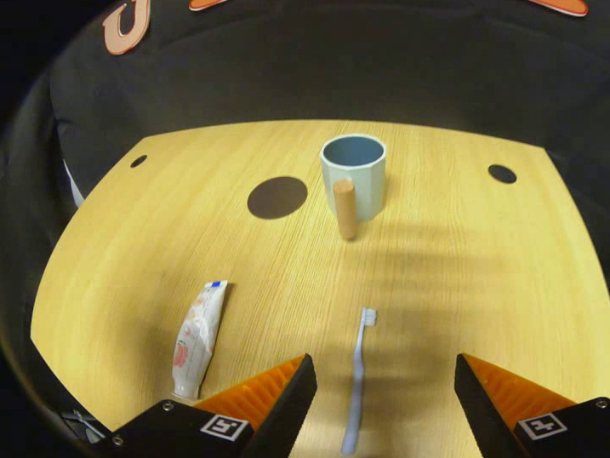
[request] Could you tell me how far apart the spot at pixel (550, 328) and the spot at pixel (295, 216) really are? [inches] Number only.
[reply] 13.9
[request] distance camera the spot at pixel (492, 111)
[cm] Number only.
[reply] 39.9
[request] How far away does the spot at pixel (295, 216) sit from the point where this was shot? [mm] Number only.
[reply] 371
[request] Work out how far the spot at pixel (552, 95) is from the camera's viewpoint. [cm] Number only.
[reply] 29.2
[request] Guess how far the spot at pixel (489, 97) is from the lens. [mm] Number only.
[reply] 373
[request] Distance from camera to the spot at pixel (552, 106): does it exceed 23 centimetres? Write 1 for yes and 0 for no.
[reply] 1
